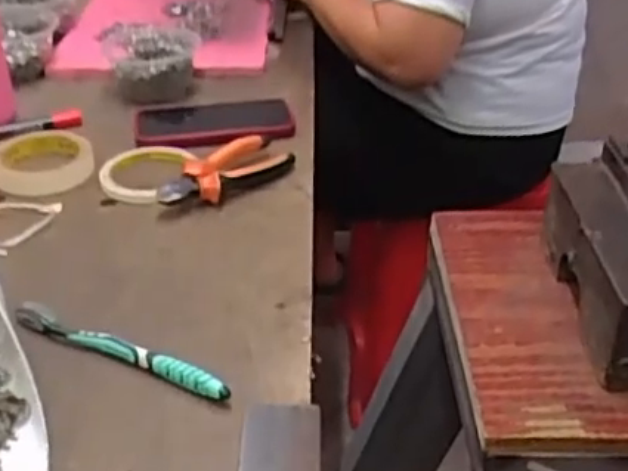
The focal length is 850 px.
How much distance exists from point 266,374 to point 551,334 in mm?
240

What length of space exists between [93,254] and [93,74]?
1.349 feet

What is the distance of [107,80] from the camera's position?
1.038 meters

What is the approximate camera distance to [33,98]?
1014 mm

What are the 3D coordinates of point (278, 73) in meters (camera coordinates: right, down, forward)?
(-0.044, -0.200, 1.043)

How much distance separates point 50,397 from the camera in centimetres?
56.1

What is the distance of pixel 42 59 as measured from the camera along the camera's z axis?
40.53 inches

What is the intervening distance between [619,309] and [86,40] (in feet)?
2.579

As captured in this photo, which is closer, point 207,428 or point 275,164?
point 207,428

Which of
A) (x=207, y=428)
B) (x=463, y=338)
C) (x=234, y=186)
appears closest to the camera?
(x=207, y=428)

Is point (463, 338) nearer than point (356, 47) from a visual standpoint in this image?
Yes

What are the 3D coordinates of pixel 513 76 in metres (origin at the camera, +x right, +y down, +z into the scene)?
(0.268, -0.215, 1.154)

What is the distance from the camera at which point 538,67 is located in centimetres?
116.1

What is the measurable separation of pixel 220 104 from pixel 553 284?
420mm

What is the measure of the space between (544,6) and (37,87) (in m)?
0.657

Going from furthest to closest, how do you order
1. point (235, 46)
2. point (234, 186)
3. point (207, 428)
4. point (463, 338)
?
point (235, 46)
point (234, 186)
point (463, 338)
point (207, 428)

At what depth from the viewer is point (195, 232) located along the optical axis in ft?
2.402

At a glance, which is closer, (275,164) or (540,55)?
(275,164)

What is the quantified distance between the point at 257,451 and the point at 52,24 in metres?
0.728

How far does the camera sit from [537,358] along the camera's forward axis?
654 millimetres

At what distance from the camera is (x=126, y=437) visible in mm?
536

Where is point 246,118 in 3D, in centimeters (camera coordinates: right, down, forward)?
(-7.8, -13.3, 96.6)

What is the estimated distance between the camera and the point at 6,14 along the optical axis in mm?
1051
